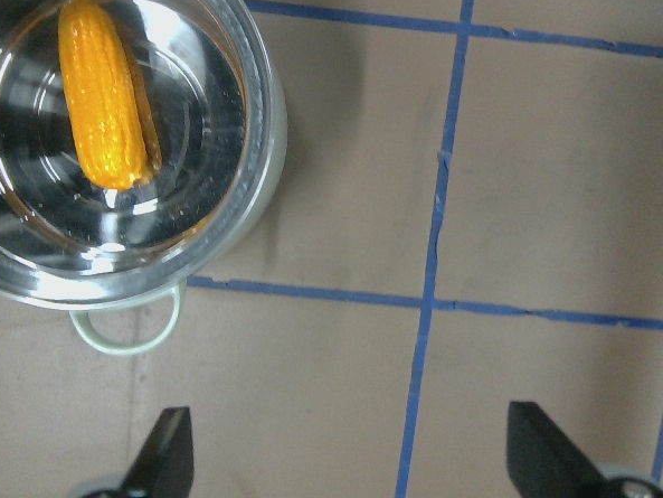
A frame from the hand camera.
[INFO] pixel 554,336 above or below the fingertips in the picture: above
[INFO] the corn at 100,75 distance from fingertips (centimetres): 29.2
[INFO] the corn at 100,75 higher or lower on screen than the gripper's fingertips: higher
